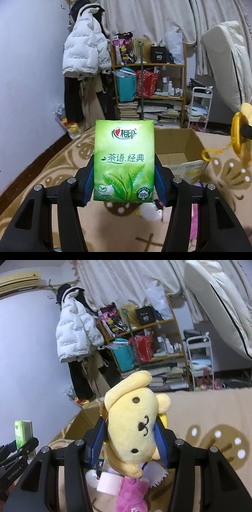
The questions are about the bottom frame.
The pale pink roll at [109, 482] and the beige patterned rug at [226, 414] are 39.0 cm apart.
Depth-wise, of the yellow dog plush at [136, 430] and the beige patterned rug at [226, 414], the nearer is the yellow dog plush.
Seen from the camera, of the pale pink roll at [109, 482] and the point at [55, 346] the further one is the point at [55, 346].
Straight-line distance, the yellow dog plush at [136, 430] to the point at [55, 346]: 149.7 cm.
